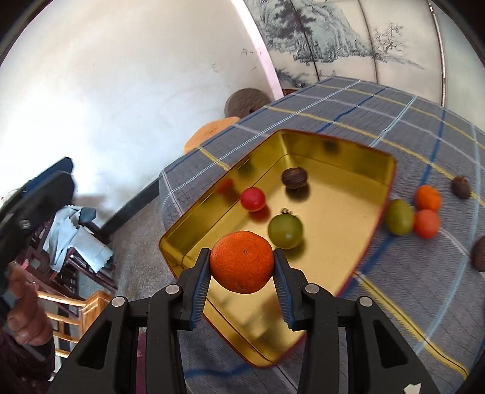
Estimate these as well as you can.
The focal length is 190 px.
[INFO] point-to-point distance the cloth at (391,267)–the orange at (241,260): 14.8 centimetres.
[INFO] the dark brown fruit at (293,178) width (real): 3.3 centimetres.
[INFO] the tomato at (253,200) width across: 3.0 centimetres.
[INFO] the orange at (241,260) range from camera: 10.0 centimetres.
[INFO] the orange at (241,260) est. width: 3.8 centimetres.
